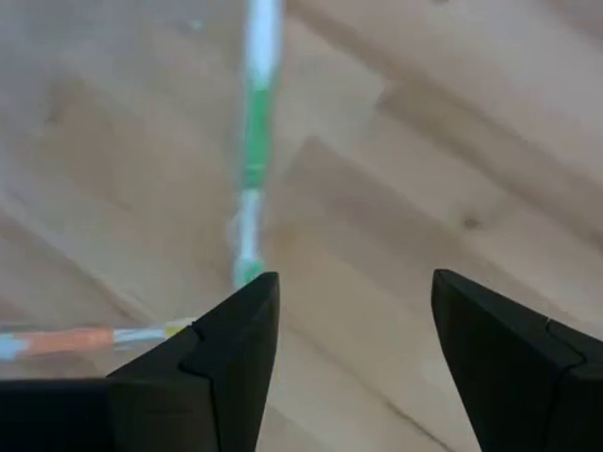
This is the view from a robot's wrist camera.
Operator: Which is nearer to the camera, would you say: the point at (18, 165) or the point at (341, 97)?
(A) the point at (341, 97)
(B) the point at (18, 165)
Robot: (A)
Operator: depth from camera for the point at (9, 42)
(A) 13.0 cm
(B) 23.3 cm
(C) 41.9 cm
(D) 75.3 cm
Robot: (B)
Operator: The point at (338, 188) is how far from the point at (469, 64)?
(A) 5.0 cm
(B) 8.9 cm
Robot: (B)
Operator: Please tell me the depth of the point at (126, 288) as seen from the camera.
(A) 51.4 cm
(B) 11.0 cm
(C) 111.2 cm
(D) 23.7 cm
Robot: (D)
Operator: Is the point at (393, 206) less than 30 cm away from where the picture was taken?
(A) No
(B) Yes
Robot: (B)
